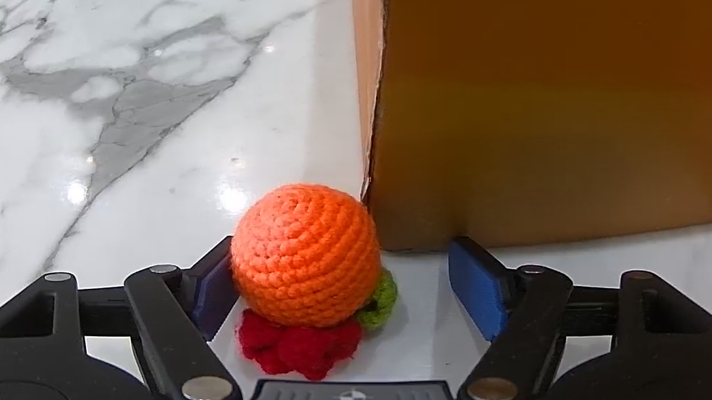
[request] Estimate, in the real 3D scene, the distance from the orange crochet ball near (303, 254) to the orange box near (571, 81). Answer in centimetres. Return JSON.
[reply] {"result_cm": 7.7}
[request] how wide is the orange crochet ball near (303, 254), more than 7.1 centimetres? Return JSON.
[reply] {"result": false}
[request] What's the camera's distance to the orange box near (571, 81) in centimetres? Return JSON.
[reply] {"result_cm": 10.6}
